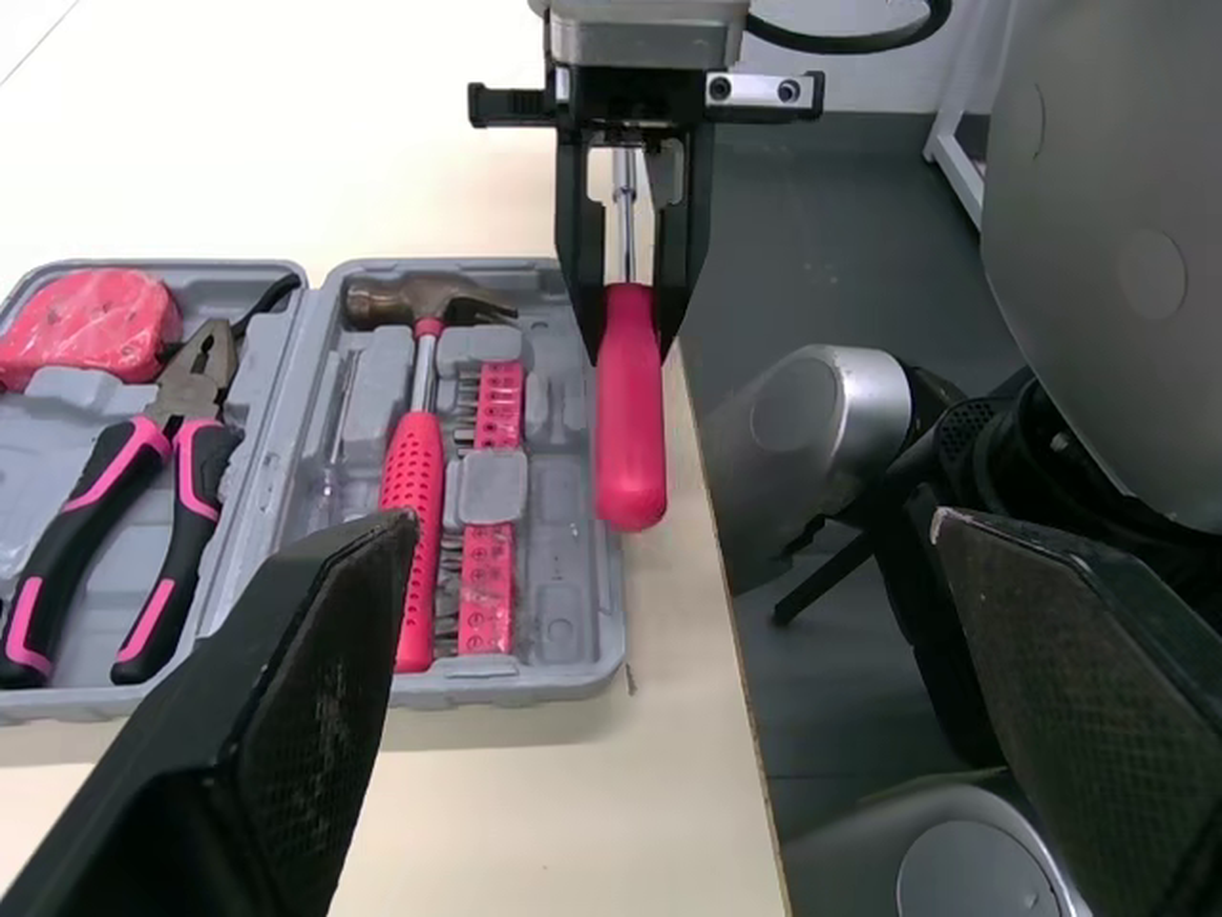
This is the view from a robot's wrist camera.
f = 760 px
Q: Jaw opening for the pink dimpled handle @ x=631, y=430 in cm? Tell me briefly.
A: 1.9 cm or so.
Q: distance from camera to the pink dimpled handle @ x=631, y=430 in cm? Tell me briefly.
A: Depth: 20.8 cm.
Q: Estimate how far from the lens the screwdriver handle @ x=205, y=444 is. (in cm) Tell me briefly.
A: Looks like 26.3 cm.
